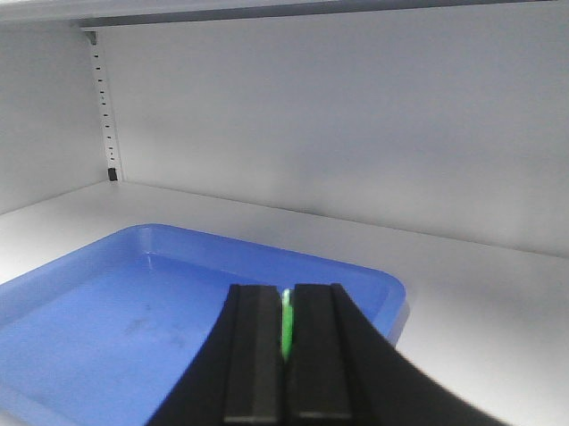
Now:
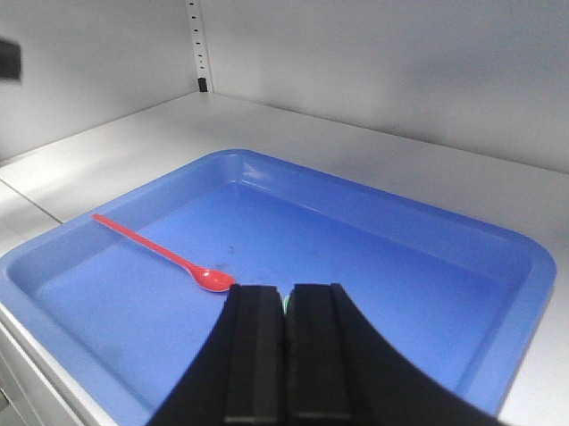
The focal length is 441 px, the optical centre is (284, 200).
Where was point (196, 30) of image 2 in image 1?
[107, 126]
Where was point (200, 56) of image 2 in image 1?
[111, 149]
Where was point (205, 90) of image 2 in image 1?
[114, 179]
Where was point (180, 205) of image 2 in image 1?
[97, 275]
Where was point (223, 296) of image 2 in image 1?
[142, 345]
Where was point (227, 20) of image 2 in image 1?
[137, 118]
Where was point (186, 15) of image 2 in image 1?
[98, 113]
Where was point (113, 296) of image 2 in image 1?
[35, 356]
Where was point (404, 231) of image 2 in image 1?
[296, 280]
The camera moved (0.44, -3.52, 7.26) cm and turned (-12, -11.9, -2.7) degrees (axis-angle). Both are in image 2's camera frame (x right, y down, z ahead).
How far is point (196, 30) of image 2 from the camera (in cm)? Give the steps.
In image 1: (107, 126)
Lens distortion: small
Without the rotation = (107, 126) rotated by (12, 11.9, 2.7) degrees = (205, 27)
Shift in x = 205 − 196 = 9 px, too small to triangulate
Depth by eye ≈ 70.3 cm
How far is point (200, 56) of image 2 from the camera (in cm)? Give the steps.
In image 1: (111, 149)
Lens distortion: small
Without the rotation = (111, 149) rotated by (12, 11.9, 2.7) degrees = (209, 51)
Shift in x = 209 − 200 = 9 px, too small to triangulate
Depth by eye ≈ 72.5 cm
